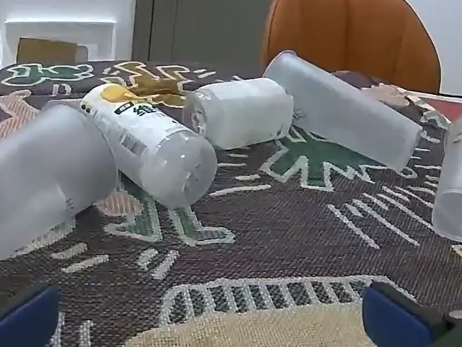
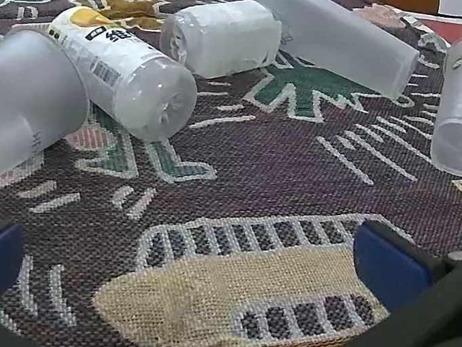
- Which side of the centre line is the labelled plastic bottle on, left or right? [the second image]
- left
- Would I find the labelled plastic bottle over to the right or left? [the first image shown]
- left
